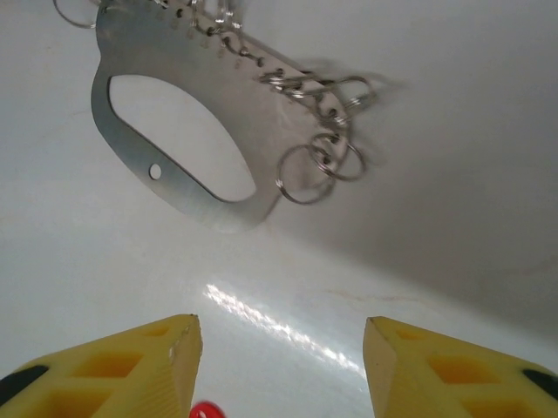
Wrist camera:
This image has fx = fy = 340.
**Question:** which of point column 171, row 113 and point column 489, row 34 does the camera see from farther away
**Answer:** That would be point column 171, row 113.

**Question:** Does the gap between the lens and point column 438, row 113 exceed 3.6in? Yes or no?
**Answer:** Yes

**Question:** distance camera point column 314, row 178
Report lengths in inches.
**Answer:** That's 5.4in.

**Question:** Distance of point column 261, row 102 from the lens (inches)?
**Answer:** Close to 5.7in.

